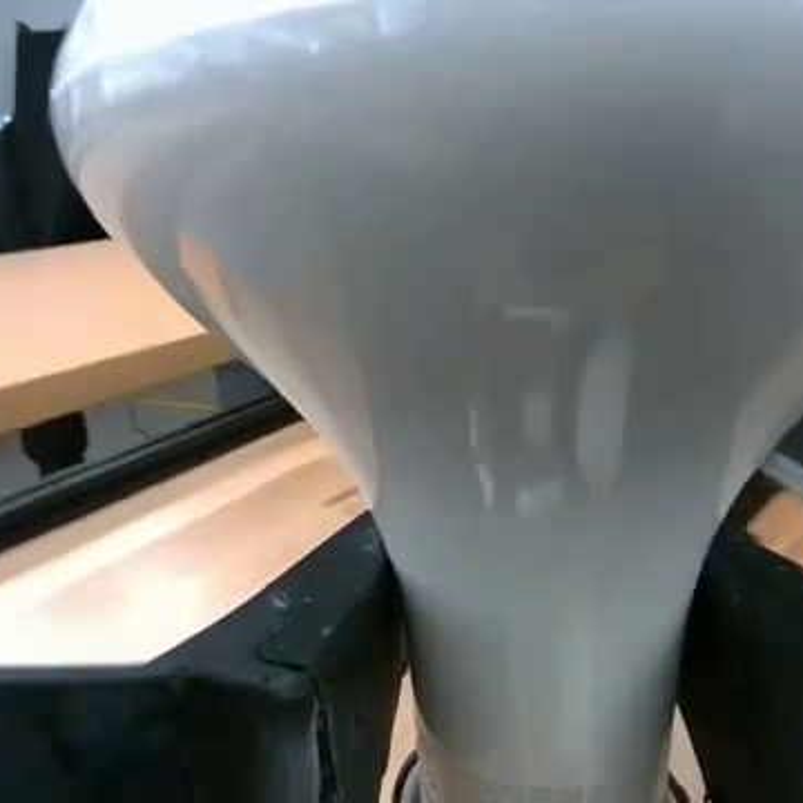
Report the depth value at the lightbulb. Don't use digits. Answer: five centimetres
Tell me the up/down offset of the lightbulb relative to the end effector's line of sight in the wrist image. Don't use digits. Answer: up by five centimetres
